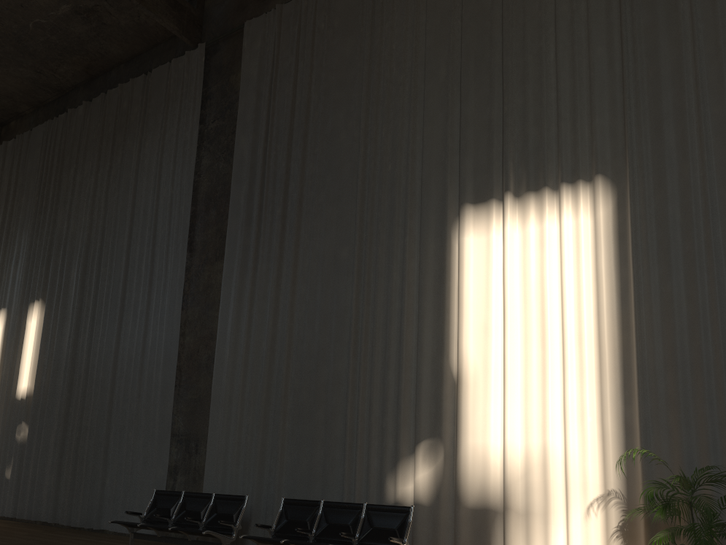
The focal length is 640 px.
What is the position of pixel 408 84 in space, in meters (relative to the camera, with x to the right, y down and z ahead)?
(0.62, -2.55, 9.20)

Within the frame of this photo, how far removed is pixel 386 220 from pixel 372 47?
2747 millimetres

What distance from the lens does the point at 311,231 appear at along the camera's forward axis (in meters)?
9.44

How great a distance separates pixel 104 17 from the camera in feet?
41.7

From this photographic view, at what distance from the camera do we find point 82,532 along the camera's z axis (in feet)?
34.1

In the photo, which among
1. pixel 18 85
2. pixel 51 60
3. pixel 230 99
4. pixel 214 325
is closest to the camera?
pixel 214 325

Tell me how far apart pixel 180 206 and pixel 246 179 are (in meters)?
1.59

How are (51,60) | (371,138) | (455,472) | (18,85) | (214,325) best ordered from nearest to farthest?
(455,472) < (371,138) < (214,325) < (51,60) < (18,85)

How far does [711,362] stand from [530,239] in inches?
91.9

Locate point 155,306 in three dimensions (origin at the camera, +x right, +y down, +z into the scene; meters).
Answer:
(-3.56, 0.58, 11.00)

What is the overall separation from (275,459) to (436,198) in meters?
4.12

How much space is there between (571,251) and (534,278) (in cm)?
49

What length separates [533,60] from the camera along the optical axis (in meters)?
8.11

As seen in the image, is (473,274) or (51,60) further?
(51,60)

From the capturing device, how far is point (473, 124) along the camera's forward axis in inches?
329

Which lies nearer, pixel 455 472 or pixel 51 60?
pixel 455 472

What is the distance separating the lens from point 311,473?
8183 millimetres

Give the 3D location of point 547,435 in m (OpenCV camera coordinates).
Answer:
(1.95, 1.72, 6.61)

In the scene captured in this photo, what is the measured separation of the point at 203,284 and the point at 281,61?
378cm

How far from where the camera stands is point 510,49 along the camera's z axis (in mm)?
8279

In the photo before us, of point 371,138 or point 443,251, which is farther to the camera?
point 371,138

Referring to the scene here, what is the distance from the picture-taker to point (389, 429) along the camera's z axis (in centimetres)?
773

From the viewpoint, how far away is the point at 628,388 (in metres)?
6.37
